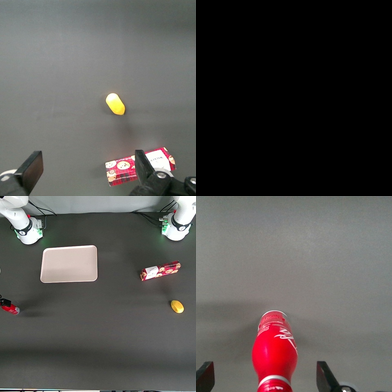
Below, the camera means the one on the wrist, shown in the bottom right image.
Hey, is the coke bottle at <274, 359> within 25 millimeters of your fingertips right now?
Yes.

